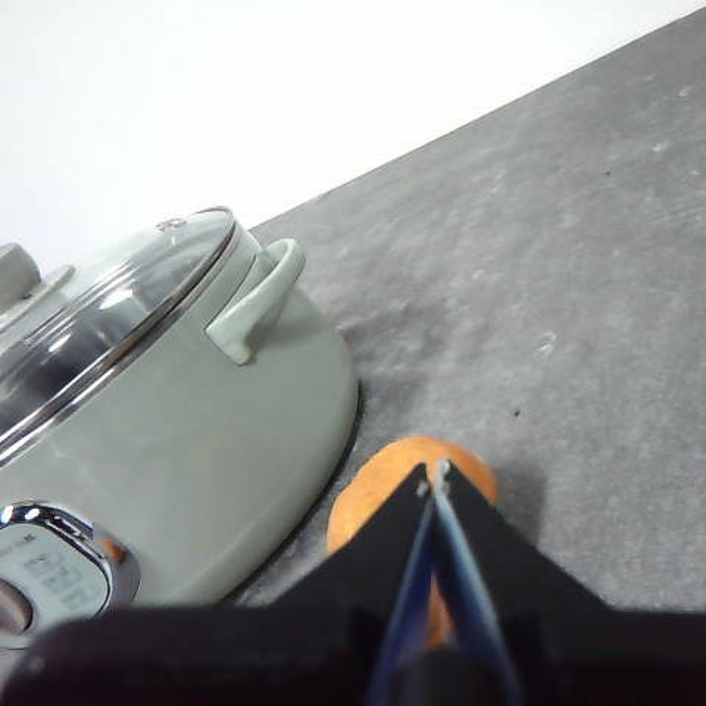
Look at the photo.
**Question:** left shift needed to align gripper with the pot located at (x=174, y=443)?
**Answer:** yep

